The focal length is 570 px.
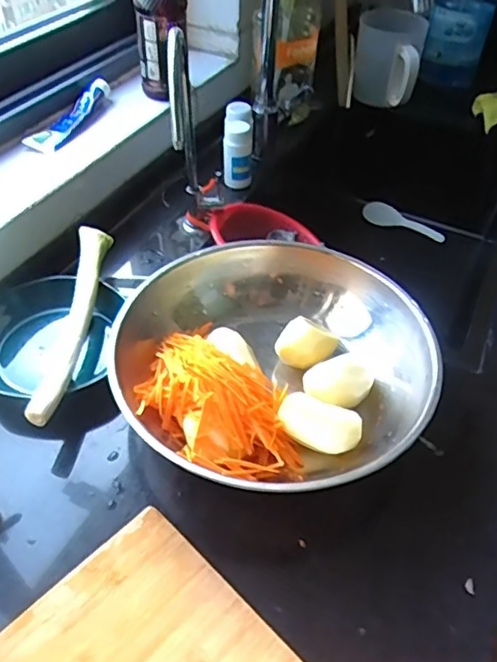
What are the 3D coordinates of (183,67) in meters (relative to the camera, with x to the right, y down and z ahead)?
(-0.095, -0.387, 0.837)

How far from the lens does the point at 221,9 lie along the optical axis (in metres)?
0.94

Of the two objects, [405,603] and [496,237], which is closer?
[405,603]

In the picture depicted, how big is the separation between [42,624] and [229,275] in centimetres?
38.3

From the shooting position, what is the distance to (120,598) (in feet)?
1.41

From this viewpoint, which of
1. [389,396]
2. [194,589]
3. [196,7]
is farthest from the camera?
[196,7]

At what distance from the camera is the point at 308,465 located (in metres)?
0.53

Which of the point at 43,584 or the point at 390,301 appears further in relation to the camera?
the point at 390,301

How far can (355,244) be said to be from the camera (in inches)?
47.29

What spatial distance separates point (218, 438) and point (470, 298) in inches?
33.35

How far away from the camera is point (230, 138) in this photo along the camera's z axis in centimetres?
82.2

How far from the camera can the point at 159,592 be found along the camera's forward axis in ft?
1.43

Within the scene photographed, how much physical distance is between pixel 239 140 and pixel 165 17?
19.2 centimetres

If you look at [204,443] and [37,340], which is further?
[37,340]

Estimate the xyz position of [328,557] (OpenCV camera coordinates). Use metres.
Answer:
(0.067, 0.192, 0.477)

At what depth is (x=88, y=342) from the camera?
63.6 centimetres

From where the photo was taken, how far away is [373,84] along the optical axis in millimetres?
1056

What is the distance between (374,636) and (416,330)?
0.28 meters

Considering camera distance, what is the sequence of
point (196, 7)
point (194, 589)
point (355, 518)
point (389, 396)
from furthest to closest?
point (196, 7), point (389, 396), point (355, 518), point (194, 589)

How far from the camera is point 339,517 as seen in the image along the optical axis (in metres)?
0.50

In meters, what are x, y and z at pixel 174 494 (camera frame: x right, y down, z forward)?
(-0.067, 0.147, 0.511)

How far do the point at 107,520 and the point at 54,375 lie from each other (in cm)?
14.8

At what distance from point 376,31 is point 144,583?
990 millimetres
